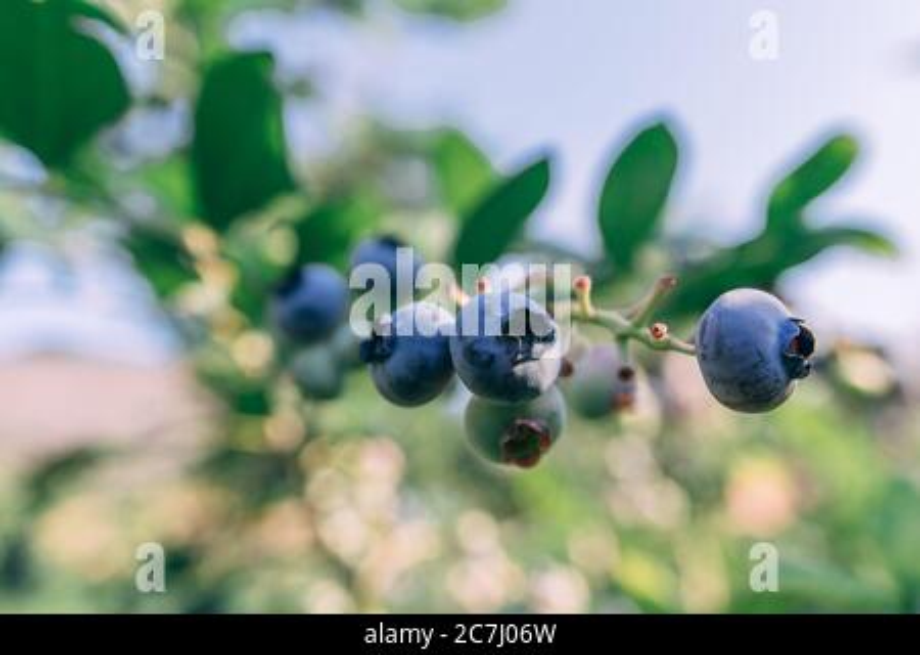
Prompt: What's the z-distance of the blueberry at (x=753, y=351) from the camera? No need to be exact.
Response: 18 centimetres.

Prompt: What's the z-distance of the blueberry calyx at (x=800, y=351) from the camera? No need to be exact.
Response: 19 centimetres.

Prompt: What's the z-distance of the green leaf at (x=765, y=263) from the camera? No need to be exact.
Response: 23 centimetres.

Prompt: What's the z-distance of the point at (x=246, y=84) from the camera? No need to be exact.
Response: 24 centimetres.

